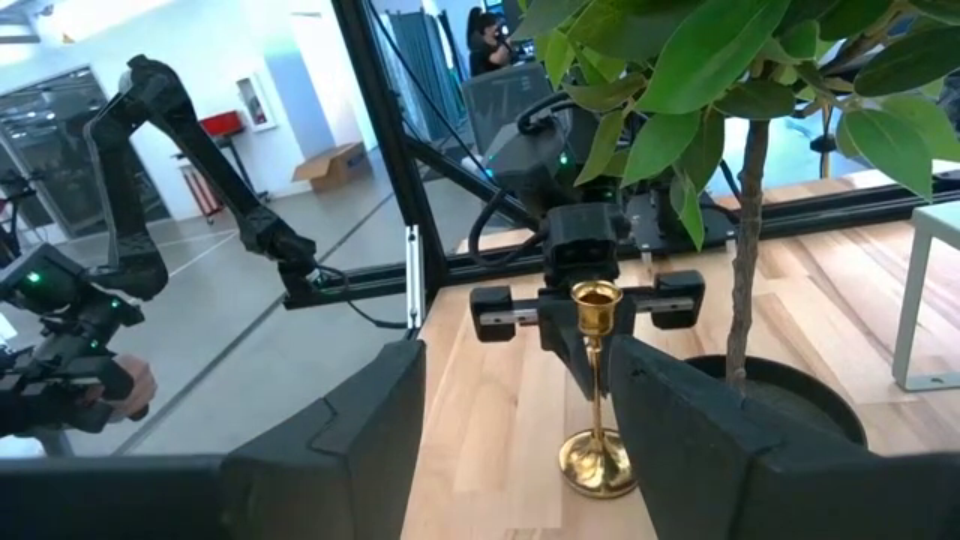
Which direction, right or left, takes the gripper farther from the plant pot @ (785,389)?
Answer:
Left.
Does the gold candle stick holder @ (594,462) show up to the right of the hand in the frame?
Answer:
Yes.
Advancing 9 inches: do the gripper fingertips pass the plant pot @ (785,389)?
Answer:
Yes.
